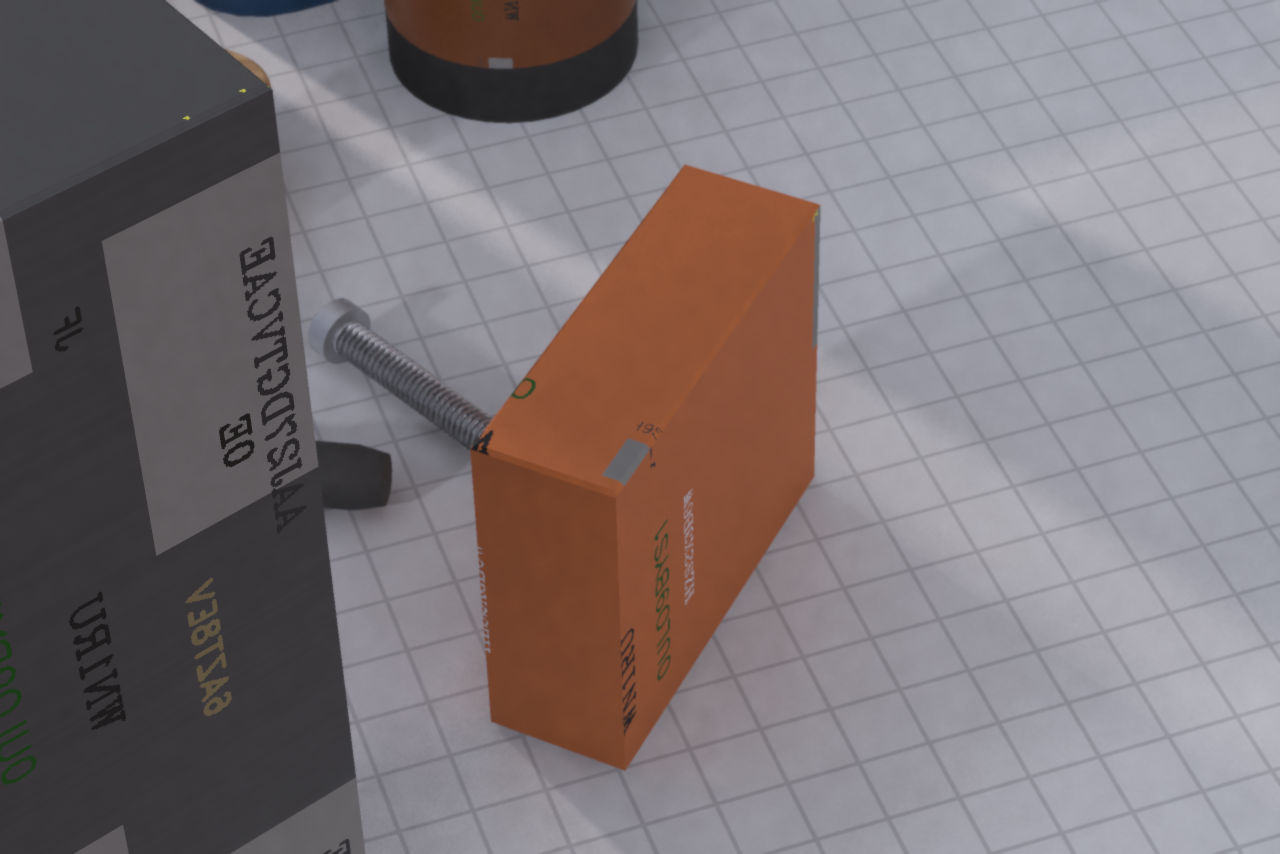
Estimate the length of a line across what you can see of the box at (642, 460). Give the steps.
Physical size ≈ 10.5 cm
Endpoints: (489, 701), (809, 202)
Size in the image = sqrt((809 - 489)^2 + (701 - 202)^2) = 593 px
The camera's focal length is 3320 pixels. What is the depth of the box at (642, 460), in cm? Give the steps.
Depth = focal length * physical size / size in the image = 3320 * 10.5 / 593 = 58.8 cm
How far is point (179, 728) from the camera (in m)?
0.445
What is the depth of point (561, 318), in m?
0.676
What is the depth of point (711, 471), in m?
0.581
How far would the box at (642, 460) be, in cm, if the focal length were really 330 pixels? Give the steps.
Depth = focal length * physical size / size in the image = 330 * 10.5 / 593 = 5.8 cm
